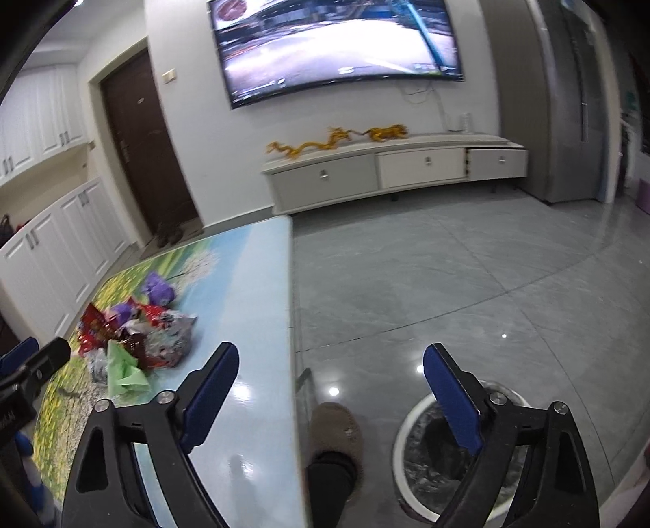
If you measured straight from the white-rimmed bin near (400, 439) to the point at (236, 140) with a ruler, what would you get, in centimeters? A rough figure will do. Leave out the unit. 156
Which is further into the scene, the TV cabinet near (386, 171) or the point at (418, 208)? point at (418, 208)
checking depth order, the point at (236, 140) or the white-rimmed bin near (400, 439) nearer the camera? white-rimmed bin near (400, 439)
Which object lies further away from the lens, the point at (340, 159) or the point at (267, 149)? point at (267, 149)
